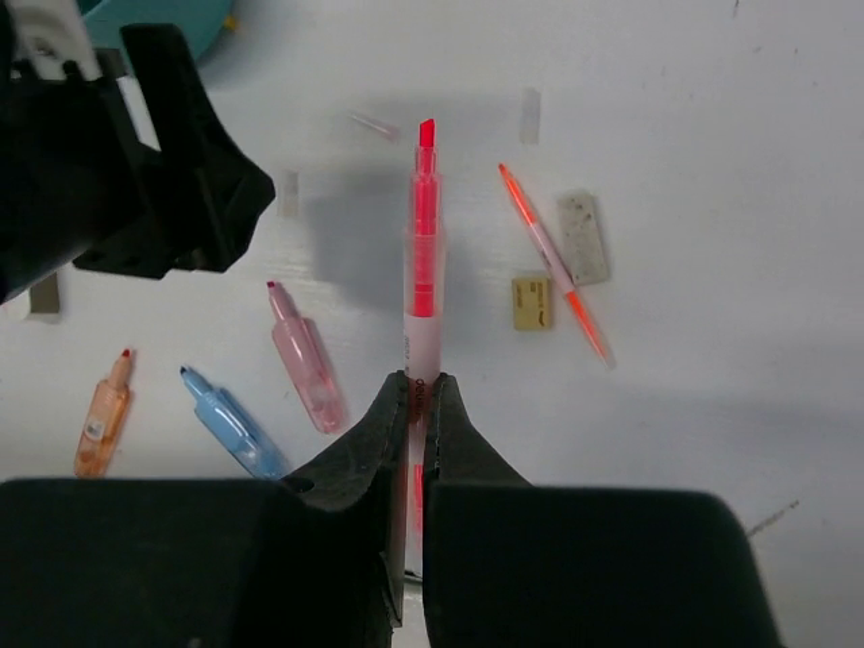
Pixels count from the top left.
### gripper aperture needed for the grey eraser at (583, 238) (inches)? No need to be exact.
1

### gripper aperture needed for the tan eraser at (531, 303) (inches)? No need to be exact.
1

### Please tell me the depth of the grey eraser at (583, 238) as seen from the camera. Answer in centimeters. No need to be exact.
32

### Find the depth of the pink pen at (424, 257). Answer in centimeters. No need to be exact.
13

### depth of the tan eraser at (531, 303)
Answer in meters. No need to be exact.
0.33

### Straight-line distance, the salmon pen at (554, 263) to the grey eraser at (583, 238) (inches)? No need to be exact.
1

